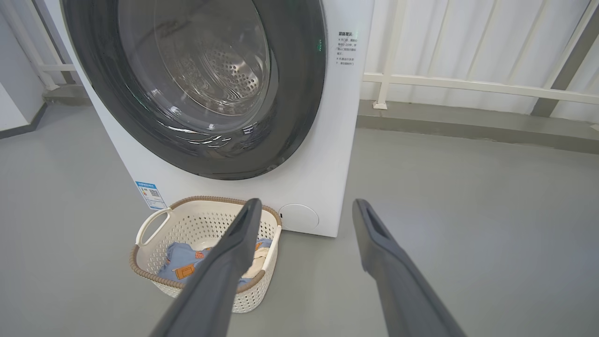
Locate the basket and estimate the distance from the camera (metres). (186, 201), 0.570 meters
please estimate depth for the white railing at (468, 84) 1.081 meters, roughly.
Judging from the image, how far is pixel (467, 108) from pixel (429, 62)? I get 0.356 meters.
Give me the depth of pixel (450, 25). Roughly 1.000 meters.
